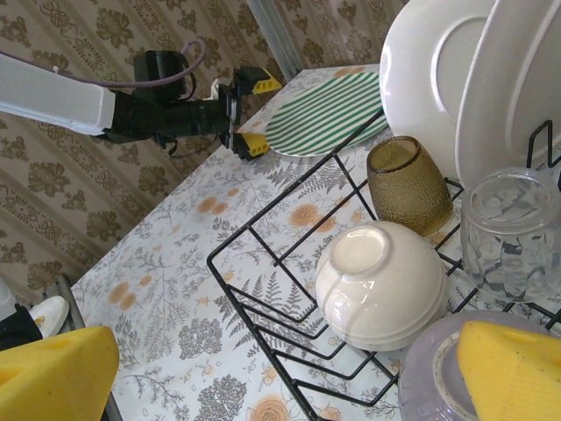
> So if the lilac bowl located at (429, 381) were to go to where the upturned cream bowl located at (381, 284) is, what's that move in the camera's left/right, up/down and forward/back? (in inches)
left by 0.4 in / up by 1.6 in / forward by 2.4 in
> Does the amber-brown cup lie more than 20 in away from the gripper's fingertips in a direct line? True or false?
false
